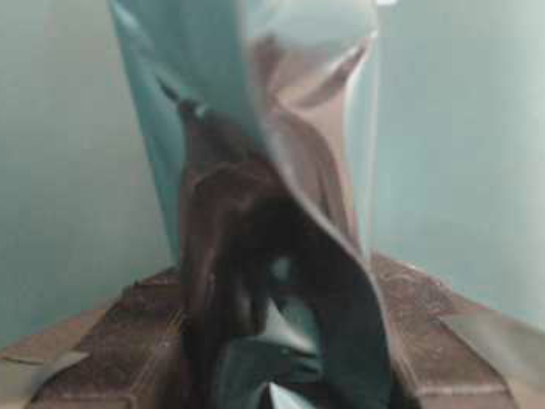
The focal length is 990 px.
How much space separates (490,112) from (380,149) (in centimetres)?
2.1

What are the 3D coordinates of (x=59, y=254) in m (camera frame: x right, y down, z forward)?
(-0.036, 0.009, 0.168)

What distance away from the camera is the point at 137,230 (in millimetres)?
169

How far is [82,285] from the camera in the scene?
0.165 metres

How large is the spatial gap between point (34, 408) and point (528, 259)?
3.82 inches

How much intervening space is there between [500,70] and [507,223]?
0.028 meters

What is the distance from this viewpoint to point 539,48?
17.6cm

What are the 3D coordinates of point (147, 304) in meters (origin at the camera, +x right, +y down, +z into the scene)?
(-0.016, 0.013, 0.127)

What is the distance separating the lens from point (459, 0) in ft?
0.585

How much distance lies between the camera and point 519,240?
0.543 ft

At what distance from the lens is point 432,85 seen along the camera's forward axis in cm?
17.4

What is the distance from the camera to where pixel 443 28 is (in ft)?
0.581

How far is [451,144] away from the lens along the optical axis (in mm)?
171

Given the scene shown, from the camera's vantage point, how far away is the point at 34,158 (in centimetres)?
17.3

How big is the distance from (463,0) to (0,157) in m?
0.087

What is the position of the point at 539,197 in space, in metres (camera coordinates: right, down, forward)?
(0.046, -0.001, 0.168)
